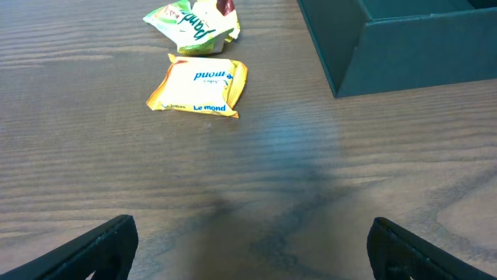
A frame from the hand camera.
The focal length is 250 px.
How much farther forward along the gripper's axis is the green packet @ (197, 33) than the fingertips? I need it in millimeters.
186 mm
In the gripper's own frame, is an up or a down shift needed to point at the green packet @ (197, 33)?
up
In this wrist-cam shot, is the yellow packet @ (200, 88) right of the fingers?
no
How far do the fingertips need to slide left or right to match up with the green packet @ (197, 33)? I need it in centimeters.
left 5 cm
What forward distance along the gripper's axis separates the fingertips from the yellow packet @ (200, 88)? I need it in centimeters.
14 cm
